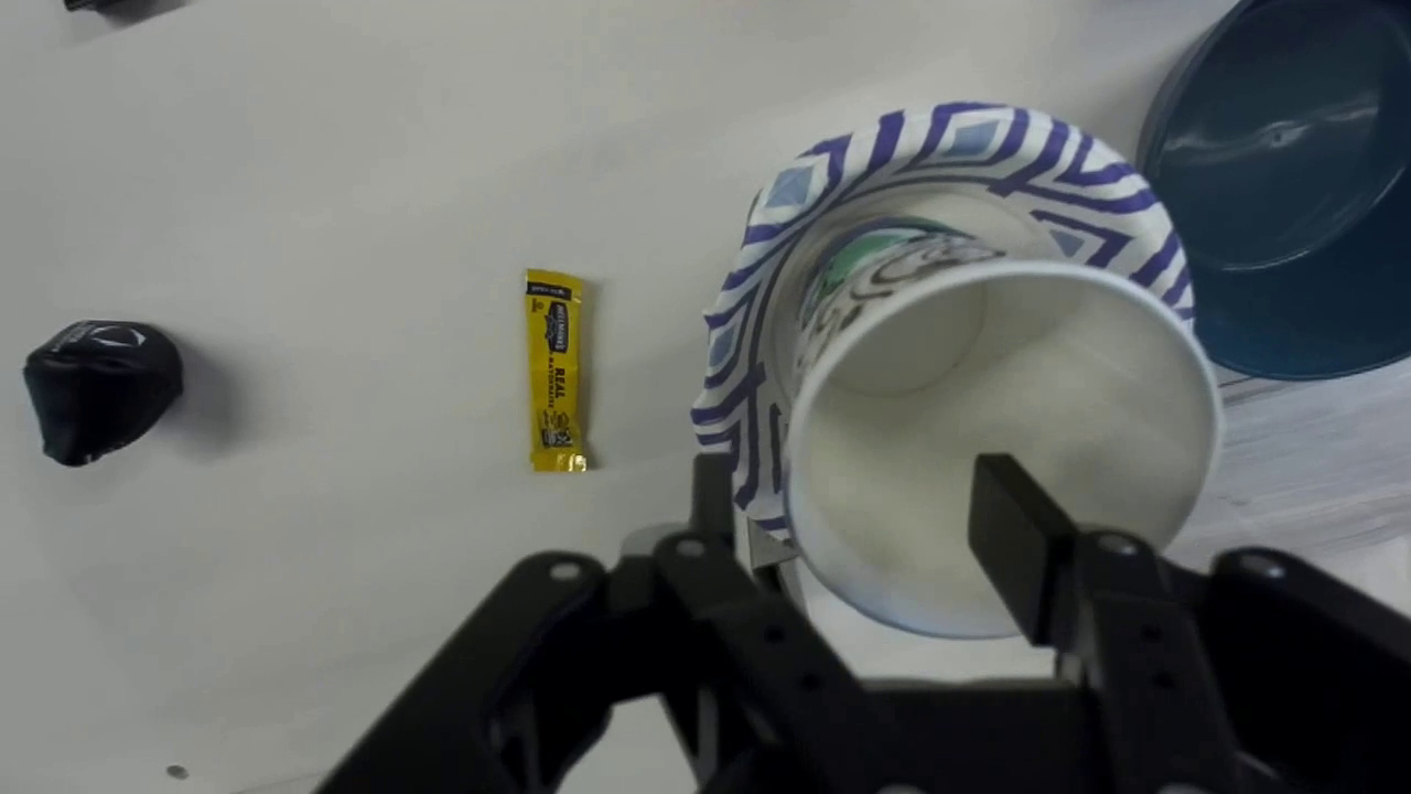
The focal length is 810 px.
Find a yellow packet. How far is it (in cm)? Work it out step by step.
Position in the image: (555, 369)
Opposite edges: (528, 371), (582, 370)
Size in pixels = sqrt((582 - 528)**2 + (371 - 370)**2) = 54 px
Physical size ~ 2.7 cm
Distance from the camera = focal length * physical size / size in pixels = 810 * 2.7 / 54 = 40.5 cm
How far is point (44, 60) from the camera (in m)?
0.332
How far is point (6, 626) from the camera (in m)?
0.478
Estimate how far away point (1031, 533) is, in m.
0.137
